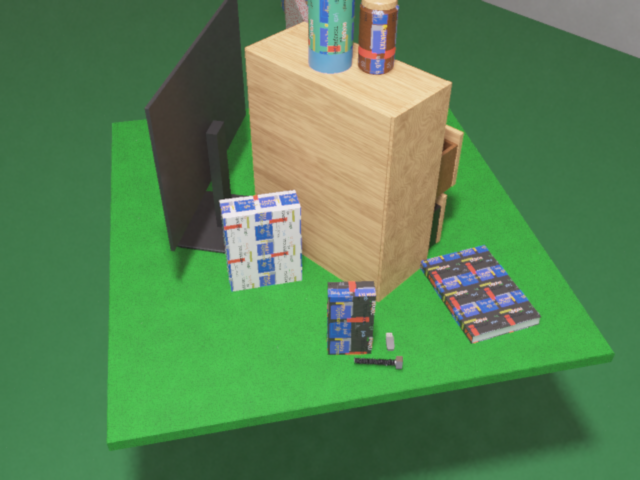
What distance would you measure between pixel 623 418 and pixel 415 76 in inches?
51.52

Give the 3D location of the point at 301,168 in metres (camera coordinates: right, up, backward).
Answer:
(-0.040, 0.153, -1.502)

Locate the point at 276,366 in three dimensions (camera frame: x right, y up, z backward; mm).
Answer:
(-88, -255, -1415)

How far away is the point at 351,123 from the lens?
4.333 ft

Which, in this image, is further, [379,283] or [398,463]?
[398,463]

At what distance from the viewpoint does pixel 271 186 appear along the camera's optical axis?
1618 mm

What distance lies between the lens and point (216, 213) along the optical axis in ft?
5.566

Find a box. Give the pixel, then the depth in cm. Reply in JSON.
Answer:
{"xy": [262, 239], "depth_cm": 149.3}

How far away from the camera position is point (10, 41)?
3.896 meters

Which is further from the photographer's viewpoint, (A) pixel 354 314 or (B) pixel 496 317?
(B) pixel 496 317

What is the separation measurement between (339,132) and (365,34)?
18.8 cm

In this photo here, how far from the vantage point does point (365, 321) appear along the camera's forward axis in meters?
1.373

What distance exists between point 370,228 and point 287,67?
0.361m

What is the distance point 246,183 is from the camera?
6.155 feet

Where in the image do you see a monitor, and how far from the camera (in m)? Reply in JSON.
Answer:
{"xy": [199, 132], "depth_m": 1.510}

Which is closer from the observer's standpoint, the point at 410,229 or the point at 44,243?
the point at 410,229

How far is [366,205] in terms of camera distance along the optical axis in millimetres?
1409

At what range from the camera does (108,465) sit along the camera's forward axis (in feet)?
6.375

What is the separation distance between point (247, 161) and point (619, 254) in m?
1.488
